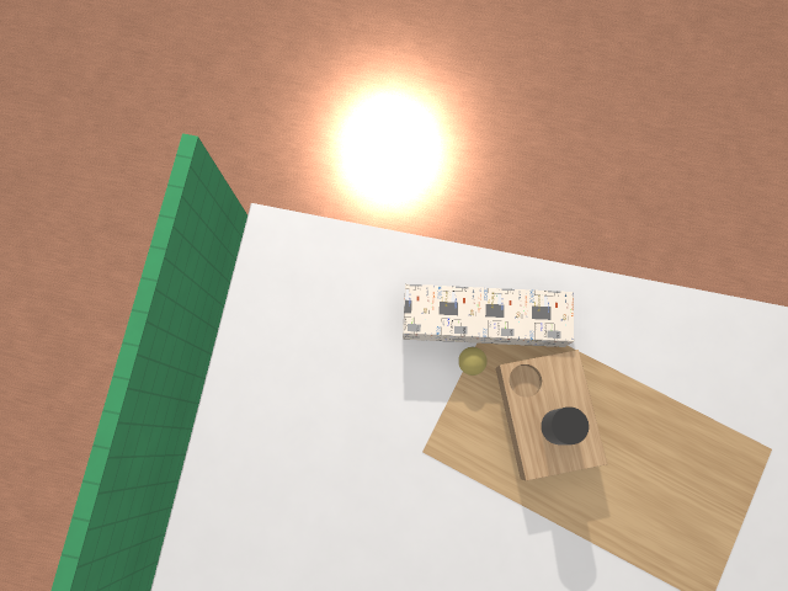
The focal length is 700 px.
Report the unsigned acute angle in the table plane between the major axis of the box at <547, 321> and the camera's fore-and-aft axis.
Around 87°
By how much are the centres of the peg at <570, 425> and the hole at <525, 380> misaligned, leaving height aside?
Around 0.074 meters
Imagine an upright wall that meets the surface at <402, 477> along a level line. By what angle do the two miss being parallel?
Around 90°
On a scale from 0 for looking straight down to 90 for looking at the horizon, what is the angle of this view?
Around 12°
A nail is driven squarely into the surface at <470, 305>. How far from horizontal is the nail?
Around 90°
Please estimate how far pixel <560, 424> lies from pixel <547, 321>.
Around 0.147 meters
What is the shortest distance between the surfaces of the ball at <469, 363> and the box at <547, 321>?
Around 0.009 meters
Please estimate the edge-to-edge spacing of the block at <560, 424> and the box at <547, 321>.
Around 0.011 meters
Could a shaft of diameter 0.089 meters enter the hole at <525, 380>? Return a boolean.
False
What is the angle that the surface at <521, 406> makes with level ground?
Around 0°
